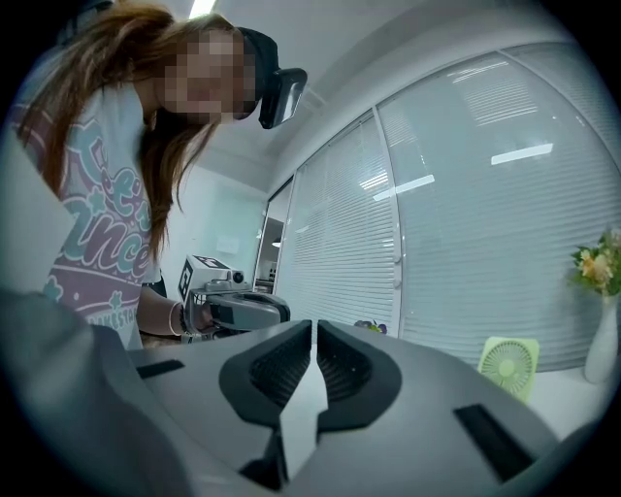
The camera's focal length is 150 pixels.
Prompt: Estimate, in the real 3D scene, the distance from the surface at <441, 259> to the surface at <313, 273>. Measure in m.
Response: The distance from the surface at <441, 259> to the surface at <313, 273> is 0.707 metres.

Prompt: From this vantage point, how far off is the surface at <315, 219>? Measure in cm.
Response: The surface at <315, 219> is at a depth of 109.0 centimetres.

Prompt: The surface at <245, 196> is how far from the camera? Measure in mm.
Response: The surface at <245, 196> has a depth from the camera of 2151 millimetres.

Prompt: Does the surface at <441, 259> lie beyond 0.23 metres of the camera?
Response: Yep.

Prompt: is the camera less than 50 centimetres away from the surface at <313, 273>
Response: Nope.

